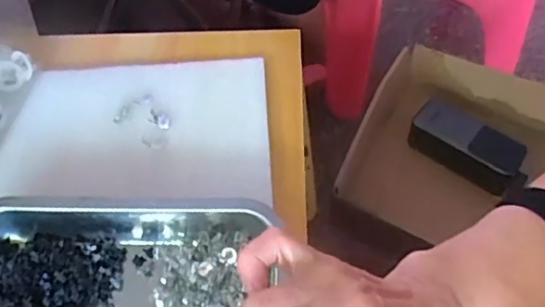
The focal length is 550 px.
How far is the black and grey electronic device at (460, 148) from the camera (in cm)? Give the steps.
Endpoints: (414, 115), (525, 180)
Physical span ≈ 17.6 cm
Apparent span = √((525 - 414)² + (180 - 115)²) = 129 px
Distance from the camera = focal length × physical span / apparent span = 550 × 17.6 / 129 = 75.0 cm
